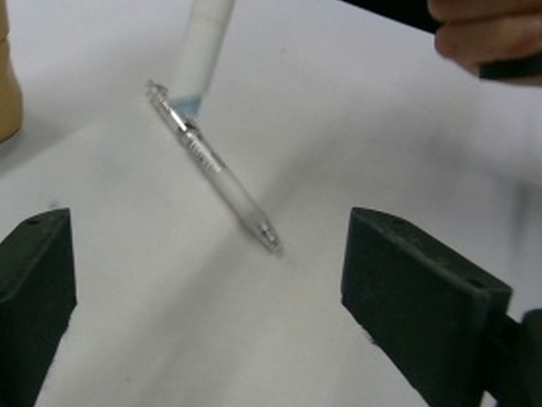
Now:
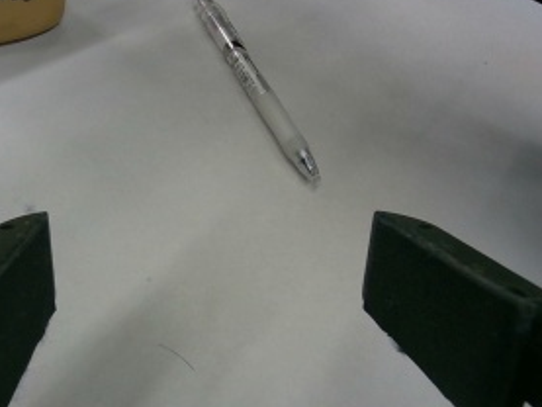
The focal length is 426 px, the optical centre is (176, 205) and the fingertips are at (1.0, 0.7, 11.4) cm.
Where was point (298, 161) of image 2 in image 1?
[260, 233]
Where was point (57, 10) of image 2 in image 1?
[16, 120]
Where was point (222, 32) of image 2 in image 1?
[174, 115]
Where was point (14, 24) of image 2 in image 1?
out of view
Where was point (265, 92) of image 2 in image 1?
[221, 170]
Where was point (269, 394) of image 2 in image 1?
out of view
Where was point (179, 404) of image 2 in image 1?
out of view
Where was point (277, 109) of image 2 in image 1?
[235, 186]
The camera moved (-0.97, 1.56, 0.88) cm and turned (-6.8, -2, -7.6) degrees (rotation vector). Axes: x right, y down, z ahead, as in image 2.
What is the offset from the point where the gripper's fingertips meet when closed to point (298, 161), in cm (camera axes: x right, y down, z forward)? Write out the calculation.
Match in image 1: (260, 233)
Lens distortion: small
Without the rotation = (260, 233) rotated by (6.8, 2, 7.6) degrees = (274, 194)
Disparity in y = 194 - 161 = 33 px
Pixels from centre = 194 - 205 = -11 px
Depth = (focal length * move down - pixels from centre * move ahead) / disparity = (426 * 1.56 - (-11) * 0.88) / 33 = (664.56 - (-9.68)) / 33 = 674.24 / 33 = 20.4 cm
Right of the camera = (x - centre x) * depth / focal length = (298 - 176) * 20.4 / 426 = 5.8 cm
Down from the camera = (y - centre y) * depth / focal length = (161 - 205) * 20.4 / 426 = -2.1 cm
Offset = (right, down, depth) - fingertips = (5.8, -2.1, 20.4) - (1.0, 0.7, 11.4) = (4.8, -2.8, 9.0) cm
Between the fingers? no
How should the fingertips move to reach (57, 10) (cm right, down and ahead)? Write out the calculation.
Match in image 1: (16, 120)
Lens distortion: small
Without the rotation = (16, 120) rotated by (6.8, 2, 7.6) degrees = (44, 47)
Disparity in y = 47 - 10 = 37 px
Pixels from centre = 47 - 205 = -158 px
Depth = (focal length * move down - pixels from centre * move ahead) / disparity = (426 * 1.56 - (-158) * 0.88) / 37 = (664.56 - (-139.04)) / 37 = 803.6 / 37 = 21.7 cm
Right of the camera = (x - centre x) * depth / focal length = (57 - 176) * 21.7 / 426 = -6.1 cm
Down from the camera = (y - centre y) * depth / focal length = (10 - 205) * 21.7 / 426 = -9.9 cm
Offset = (right, down, depth) - fingertips = (-6.1, -9.9, 21.7) - (1.0, 0.7, 11.4) = (-7.1, -10.6, 10.3) cm
Between the fingers? no
